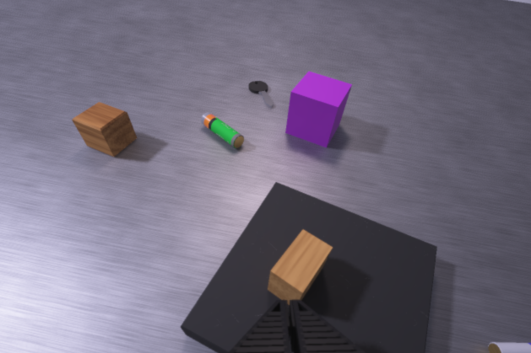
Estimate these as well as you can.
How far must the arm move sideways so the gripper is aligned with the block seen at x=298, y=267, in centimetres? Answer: 0.8 centimetres to the right
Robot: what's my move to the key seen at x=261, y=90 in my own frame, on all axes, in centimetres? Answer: 1.4 centimetres to the left, 8.8 centimetres up and 27.0 centimetres forward
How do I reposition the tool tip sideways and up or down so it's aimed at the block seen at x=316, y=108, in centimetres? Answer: 3.9 centimetres to the right and 7.5 centimetres up
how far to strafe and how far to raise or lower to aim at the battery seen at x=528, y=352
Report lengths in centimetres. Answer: 14.9 centimetres to the right and 5.3 centimetres down
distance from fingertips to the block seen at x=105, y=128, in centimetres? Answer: 21.6 centimetres
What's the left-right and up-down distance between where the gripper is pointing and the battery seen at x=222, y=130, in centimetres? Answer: 5.1 centimetres to the left and 5.5 centimetres up
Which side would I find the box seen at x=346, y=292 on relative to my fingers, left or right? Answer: right
